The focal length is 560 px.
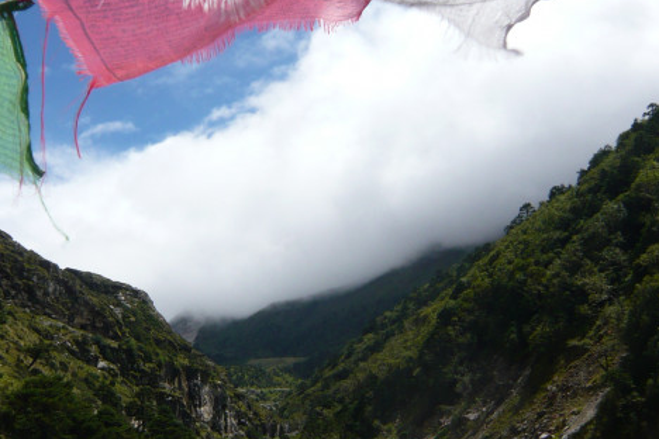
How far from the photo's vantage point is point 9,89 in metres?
2.93

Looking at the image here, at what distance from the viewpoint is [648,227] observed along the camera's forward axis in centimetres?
3109

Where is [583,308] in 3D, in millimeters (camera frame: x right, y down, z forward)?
(13460, 4750, 30793)

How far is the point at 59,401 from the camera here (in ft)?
94.2

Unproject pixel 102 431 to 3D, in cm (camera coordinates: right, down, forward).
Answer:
(-1278, 1190, 3105)

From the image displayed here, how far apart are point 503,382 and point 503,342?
3609mm

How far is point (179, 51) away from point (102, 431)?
33.1 meters

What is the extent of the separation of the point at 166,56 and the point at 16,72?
31.7 inches

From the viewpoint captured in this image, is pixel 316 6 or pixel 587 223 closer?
pixel 316 6

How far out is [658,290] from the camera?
76.4 ft

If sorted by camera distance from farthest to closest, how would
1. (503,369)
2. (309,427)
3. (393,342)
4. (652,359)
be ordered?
(393,342)
(309,427)
(503,369)
(652,359)

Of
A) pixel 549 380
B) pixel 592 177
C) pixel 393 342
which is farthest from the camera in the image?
pixel 393 342

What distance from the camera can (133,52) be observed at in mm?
2929

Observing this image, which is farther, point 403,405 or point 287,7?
point 403,405

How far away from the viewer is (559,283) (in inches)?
1306

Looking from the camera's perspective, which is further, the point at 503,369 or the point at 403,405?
the point at 403,405

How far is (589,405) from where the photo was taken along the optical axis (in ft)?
80.6

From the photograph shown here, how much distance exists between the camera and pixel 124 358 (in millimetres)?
74504

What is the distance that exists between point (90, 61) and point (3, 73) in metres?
0.47

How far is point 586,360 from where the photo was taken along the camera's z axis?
28111 millimetres

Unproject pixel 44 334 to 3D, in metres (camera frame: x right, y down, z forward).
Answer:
(-30.46, 12.26, 58.71)

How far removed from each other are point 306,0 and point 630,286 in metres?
31.0

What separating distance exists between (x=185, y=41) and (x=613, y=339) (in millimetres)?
28797
